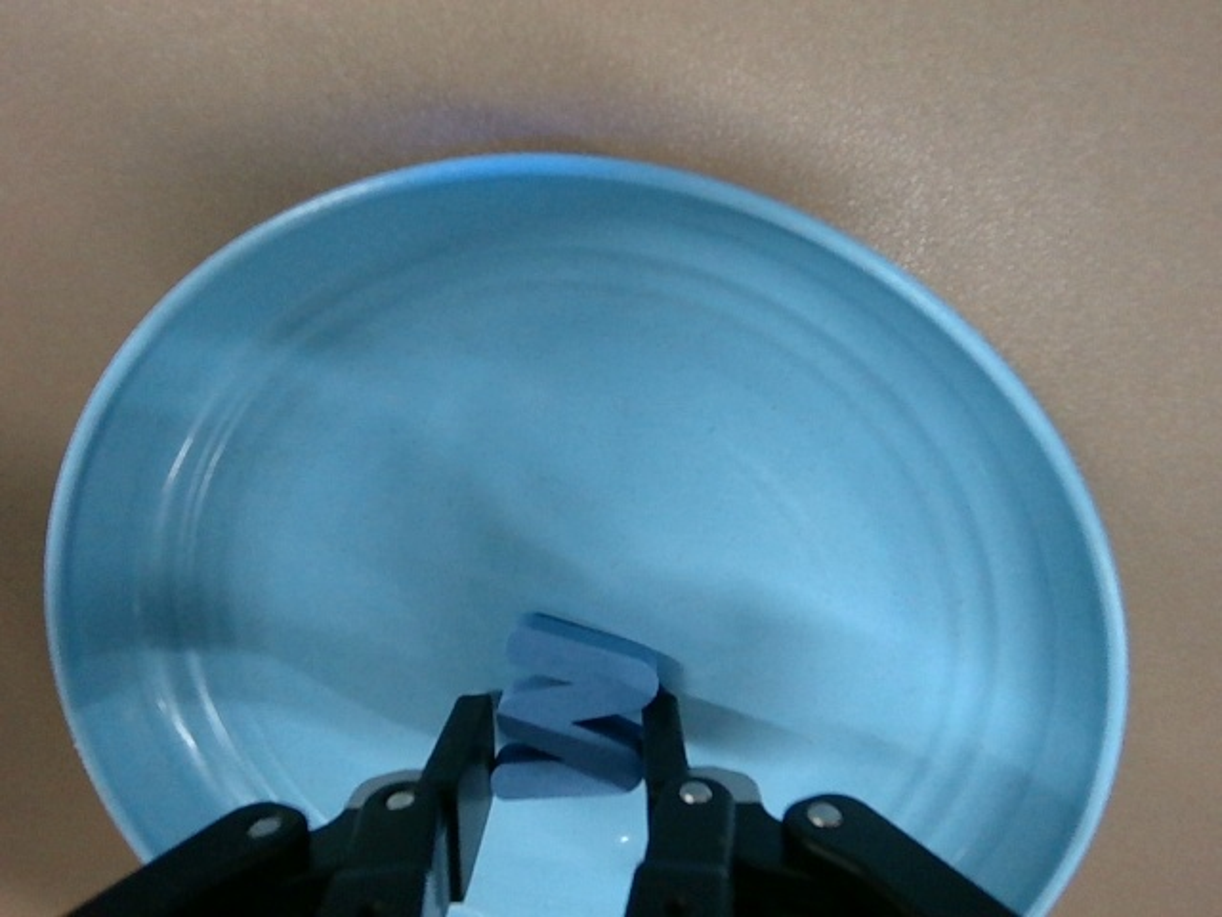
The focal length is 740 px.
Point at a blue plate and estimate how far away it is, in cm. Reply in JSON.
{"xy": [613, 396], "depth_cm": 13.5}
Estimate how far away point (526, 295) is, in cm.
12.7
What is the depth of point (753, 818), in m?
0.116
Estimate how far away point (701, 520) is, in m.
0.142
